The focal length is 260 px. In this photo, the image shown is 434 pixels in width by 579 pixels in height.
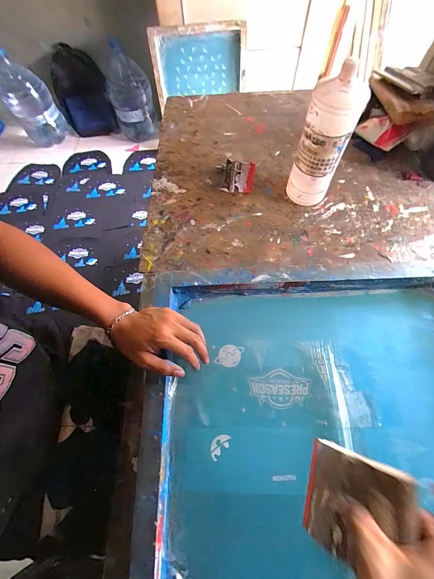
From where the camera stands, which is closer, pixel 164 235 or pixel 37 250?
pixel 37 250

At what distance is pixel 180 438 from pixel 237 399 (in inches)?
3.88

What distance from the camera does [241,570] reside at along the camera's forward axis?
30.8 cm

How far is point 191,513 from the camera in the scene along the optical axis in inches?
13.11

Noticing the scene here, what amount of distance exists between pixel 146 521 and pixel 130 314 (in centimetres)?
25.2

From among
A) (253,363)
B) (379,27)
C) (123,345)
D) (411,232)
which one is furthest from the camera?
(379,27)

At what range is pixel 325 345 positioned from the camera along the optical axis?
42.0cm

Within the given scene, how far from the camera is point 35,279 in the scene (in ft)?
1.18

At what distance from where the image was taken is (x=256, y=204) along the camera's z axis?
1.845ft

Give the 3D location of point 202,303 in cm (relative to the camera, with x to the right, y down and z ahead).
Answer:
(-2.5, 2.5, 46.2)

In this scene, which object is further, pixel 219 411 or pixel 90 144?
pixel 90 144

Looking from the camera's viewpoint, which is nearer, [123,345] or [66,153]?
[123,345]

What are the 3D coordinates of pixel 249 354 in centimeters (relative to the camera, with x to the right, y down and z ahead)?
(5.4, 10.6, 42.0)

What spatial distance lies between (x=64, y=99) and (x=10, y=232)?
5.613 feet

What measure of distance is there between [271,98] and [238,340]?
68.6 cm

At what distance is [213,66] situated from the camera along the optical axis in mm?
1280

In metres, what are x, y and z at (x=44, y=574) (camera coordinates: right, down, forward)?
(-0.371, 0.614, 0.555)

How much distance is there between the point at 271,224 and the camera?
53.9cm

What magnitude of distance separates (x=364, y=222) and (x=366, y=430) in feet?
1.27

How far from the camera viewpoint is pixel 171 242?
528 millimetres

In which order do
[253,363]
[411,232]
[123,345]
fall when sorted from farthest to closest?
[411,232] → [253,363] → [123,345]

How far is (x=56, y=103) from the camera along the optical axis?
1.55m

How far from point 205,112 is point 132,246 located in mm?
742
